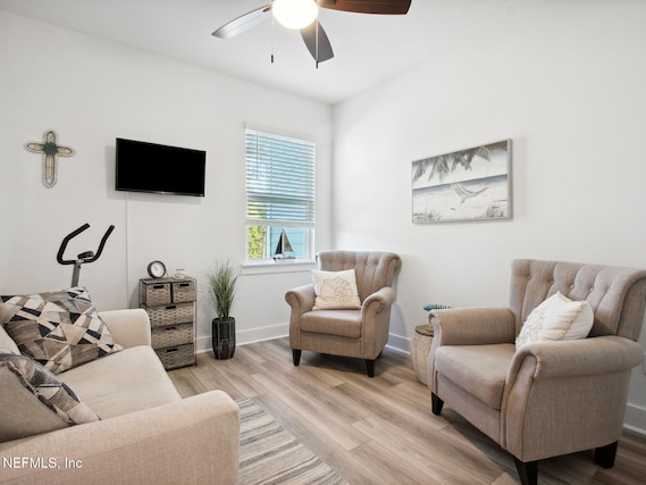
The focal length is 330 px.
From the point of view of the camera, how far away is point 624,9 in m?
2.02

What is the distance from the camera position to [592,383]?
1.52m

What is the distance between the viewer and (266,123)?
372cm

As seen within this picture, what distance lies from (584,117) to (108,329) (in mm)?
3290

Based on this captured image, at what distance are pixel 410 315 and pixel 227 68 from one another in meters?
3.08

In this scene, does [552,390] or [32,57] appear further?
[32,57]

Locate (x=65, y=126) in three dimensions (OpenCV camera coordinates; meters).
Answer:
(-2.08, -0.94, 2.66)

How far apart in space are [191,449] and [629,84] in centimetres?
289

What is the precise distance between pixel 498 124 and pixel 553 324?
1657 millimetres

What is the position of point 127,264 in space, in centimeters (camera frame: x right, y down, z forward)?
(-173, 19, 292)

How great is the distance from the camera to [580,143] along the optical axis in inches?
86.5

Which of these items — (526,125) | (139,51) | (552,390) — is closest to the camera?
(552,390)

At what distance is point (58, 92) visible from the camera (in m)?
2.63

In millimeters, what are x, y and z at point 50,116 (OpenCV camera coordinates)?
(-2154, -997, 2595)

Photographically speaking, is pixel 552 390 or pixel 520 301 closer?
pixel 552 390

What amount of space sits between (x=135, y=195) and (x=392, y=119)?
262cm

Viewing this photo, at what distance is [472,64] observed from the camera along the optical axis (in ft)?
9.15

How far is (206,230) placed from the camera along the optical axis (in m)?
3.34

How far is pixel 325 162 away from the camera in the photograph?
13.8 feet

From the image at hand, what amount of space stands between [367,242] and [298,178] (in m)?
1.14

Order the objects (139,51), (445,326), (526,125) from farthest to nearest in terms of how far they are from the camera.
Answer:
(139,51), (526,125), (445,326)

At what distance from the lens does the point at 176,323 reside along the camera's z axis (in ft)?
9.34
